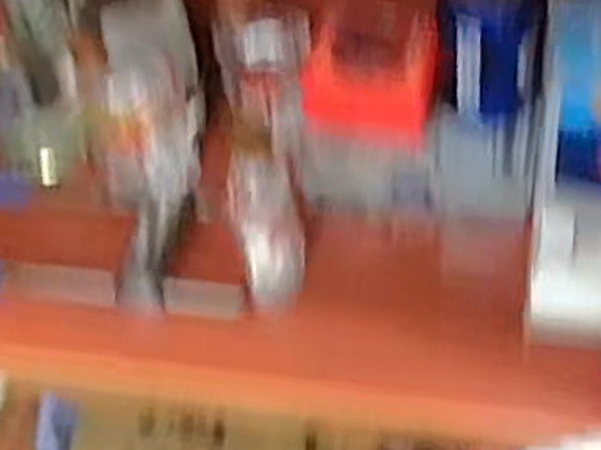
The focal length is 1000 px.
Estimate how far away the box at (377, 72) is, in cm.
67.1
